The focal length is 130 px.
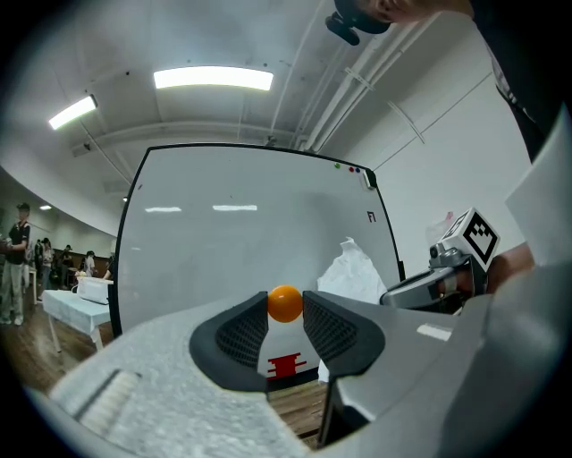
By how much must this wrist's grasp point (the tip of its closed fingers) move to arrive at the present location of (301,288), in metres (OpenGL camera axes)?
(0.044, -0.147, -0.303)

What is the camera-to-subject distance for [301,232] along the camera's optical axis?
477 mm

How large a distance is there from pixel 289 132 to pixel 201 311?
275.7 centimetres

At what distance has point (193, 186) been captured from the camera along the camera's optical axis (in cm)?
42.0

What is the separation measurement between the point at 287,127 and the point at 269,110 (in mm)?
476

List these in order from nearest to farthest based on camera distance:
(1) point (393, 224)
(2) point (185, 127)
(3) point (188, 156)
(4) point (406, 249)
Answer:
(3) point (188, 156), (4) point (406, 249), (1) point (393, 224), (2) point (185, 127)

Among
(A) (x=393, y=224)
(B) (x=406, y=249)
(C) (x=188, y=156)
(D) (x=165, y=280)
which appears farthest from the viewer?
(A) (x=393, y=224)

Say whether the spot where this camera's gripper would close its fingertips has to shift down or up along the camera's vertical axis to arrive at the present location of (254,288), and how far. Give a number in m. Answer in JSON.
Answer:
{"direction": "down", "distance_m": 0.131}

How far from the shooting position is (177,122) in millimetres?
1586

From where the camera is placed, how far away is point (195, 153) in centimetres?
45.9

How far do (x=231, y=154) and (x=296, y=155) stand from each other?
0.956 feet

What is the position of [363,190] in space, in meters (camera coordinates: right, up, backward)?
(0.416, 0.193, -0.652)

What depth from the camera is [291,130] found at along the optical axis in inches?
87.65

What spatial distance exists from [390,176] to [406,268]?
97.4 centimetres

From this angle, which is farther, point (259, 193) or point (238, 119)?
point (238, 119)

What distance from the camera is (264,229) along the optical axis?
1.455ft

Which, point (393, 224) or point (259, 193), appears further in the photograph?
point (393, 224)

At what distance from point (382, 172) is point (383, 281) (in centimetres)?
133.6

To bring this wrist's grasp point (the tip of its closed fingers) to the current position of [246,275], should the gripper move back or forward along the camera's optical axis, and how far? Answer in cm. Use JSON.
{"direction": "forward", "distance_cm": 27.3}

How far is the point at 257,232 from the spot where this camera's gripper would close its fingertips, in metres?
0.341

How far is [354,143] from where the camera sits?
1.639 metres

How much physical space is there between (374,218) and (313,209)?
0.351 meters

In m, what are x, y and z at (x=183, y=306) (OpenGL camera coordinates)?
(-0.296, -0.231, -0.302)

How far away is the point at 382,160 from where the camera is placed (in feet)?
4.175

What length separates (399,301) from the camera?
128 mm

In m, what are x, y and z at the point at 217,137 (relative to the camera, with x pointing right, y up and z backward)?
(-1.288, 1.701, -2.121)

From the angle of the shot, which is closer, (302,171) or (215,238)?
(215,238)
